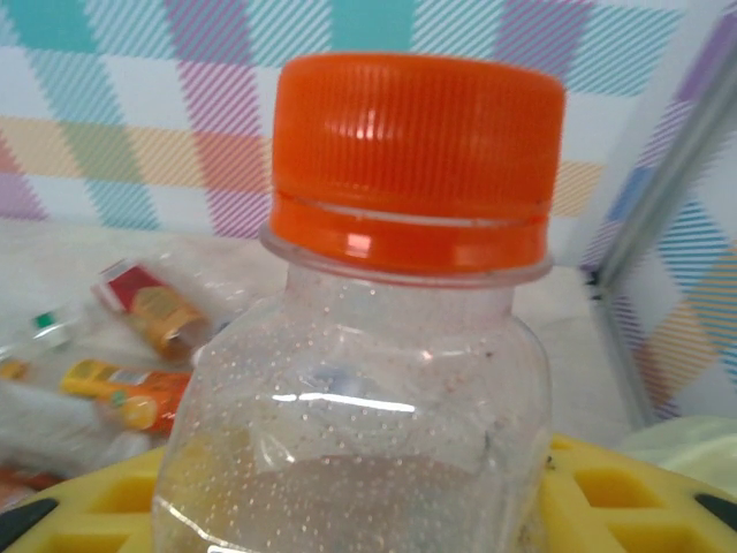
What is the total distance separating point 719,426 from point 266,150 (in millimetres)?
533

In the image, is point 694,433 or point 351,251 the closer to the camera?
point 351,251

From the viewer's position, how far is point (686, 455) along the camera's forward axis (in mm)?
175

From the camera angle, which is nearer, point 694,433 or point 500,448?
point 500,448

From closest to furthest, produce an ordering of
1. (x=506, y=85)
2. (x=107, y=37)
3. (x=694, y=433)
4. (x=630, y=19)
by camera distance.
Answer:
(x=506, y=85)
(x=694, y=433)
(x=630, y=19)
(x=107, y=37)

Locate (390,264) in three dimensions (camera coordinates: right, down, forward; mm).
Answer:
(4, -2, 67)

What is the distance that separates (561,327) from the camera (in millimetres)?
600

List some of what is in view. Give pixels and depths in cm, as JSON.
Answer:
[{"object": "orange-capped bottle", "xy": [369, 381], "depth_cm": 6.7}]

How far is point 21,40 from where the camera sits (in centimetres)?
50.4

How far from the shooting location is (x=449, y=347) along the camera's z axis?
0.07 meters

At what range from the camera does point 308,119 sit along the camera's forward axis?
0.07m

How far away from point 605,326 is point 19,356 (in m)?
0.71

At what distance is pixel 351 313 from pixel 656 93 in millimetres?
586

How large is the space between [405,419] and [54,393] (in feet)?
1.53

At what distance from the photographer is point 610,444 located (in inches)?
19.30

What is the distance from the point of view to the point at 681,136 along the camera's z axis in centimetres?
52.4

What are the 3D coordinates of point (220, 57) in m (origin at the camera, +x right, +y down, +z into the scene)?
(-0.160, -0.248, 0.503)

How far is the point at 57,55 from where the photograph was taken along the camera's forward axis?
1.684ft
